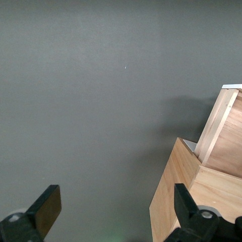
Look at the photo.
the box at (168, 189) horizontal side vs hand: Right
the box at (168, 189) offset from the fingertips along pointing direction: 13.3 inches
